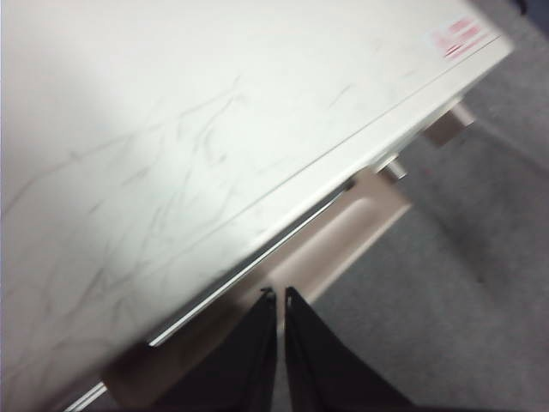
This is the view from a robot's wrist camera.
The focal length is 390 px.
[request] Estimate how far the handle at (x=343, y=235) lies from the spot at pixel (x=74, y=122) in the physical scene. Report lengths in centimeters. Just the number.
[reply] 10.5
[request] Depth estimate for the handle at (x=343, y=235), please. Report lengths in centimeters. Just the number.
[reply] 15.8
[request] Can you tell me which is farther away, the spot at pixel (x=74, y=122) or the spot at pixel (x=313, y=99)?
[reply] spot at pixel (x=313, y=99)
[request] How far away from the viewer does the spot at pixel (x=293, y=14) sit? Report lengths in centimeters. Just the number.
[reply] 18.7
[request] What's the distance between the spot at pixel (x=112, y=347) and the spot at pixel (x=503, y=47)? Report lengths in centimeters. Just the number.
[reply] 25.9
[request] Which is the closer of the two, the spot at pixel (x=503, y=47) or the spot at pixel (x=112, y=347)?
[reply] spot at pixel (x=112, y=347)
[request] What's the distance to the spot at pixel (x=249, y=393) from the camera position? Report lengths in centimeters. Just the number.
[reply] 7.4
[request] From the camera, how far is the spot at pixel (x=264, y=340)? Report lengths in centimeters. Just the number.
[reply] 8.9
